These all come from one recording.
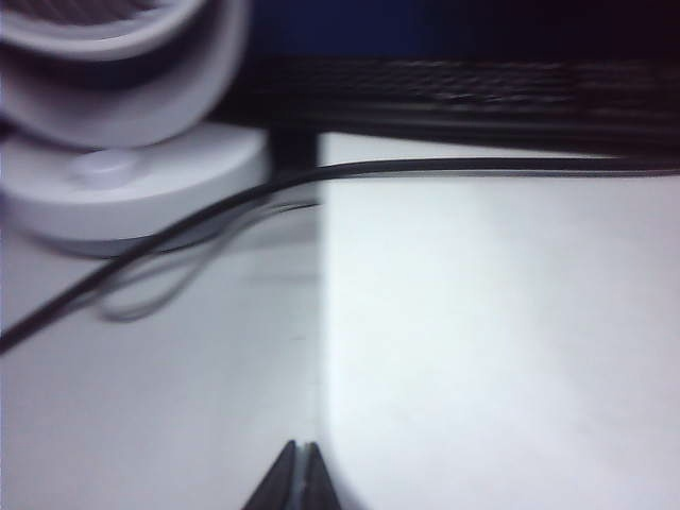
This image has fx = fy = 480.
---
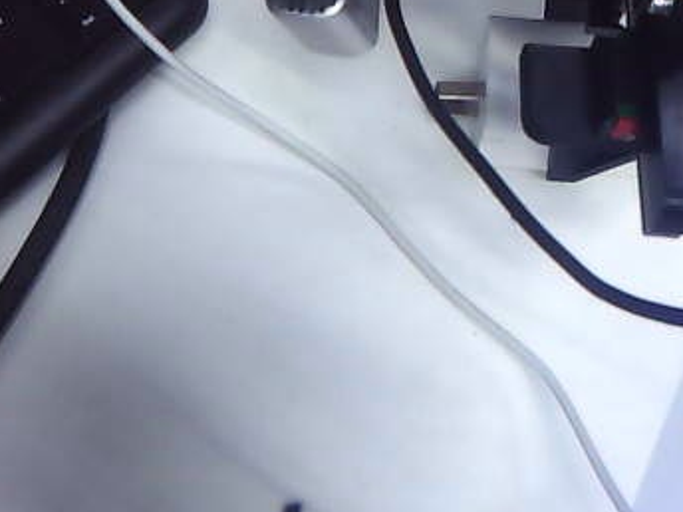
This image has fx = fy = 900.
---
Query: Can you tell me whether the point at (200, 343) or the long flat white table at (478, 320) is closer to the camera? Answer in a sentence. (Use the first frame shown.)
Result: Looking at the point at (200, 343) and the long flat white table at (478, 320), what sits nearer the lens is the long flat white table at (478, 320).
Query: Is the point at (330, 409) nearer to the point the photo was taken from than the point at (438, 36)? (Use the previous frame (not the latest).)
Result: Yep.
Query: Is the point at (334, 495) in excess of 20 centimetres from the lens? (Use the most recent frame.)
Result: Yep.
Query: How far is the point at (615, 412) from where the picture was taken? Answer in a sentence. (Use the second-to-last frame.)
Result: Measured from the camera, the point at (615, 412) is 17.3 centimetres away.
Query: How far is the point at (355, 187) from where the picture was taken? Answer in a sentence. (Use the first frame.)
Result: The range from the camera to the point at (355, 187) is 30.5 centimetres.
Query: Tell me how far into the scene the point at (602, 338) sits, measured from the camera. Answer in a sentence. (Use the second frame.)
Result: The camera depth at the point at (602, 338) is 29.4 centimetres.
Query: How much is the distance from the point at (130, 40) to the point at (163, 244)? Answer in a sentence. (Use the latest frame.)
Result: The point at (163, 244) lies at a distance from the point at (130, 40) of about 6.7 centimetres.
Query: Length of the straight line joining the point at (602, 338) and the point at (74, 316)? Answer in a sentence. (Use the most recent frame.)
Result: The 3D distance between the point at (602, 338) and the point at (74, 316) comes to 17.5 centimetres.
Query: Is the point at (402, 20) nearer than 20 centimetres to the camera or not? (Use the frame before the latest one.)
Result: Nope.
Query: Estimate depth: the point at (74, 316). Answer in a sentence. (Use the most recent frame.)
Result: Relative to the camera, the point at (74, 316) sits at a depth of 30.1 centimetres.
